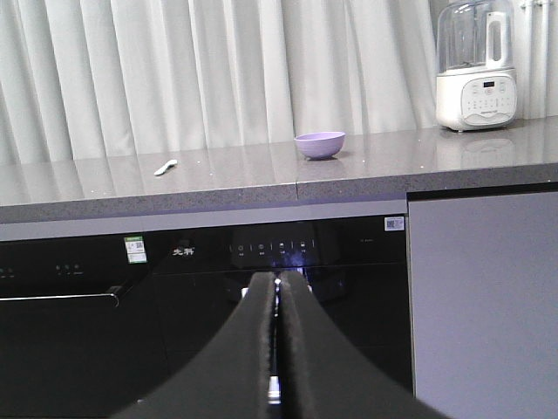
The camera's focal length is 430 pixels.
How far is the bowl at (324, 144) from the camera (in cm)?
109.9
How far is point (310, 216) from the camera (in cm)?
93.3
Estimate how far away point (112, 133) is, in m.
1.609
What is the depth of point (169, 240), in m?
0.993
